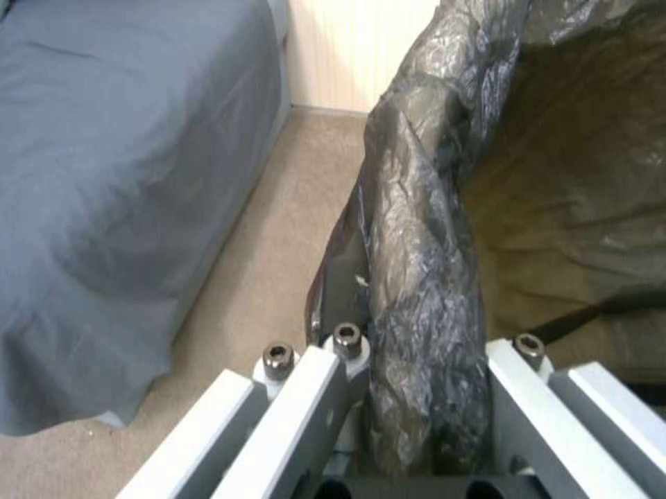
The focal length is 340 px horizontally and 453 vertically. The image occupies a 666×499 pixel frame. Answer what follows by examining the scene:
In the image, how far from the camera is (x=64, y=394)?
38.4 cm

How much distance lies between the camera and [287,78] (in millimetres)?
949

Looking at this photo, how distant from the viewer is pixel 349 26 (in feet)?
2.797

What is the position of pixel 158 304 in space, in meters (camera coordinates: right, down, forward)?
(-0.243, 0.052, 0.472)

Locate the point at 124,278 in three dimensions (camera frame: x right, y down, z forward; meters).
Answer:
(-0.257, 0.022, 0.417)

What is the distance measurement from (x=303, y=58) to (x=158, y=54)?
0.436m

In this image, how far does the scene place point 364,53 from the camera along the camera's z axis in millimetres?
879

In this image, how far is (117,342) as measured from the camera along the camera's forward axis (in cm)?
39.7

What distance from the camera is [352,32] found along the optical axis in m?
0.857

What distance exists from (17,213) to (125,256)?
106mm

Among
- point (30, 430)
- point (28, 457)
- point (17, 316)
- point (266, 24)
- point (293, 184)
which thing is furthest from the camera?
point (293, 184)

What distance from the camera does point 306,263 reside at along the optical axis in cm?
69.9

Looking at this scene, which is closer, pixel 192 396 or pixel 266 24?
pixel 192 396

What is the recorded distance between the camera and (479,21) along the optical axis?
123 mm

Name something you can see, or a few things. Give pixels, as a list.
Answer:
- dark liner (423, 278)

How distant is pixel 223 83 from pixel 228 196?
0.487 feet

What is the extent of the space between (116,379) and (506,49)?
472 mm

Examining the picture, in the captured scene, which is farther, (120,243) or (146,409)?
(146,409)
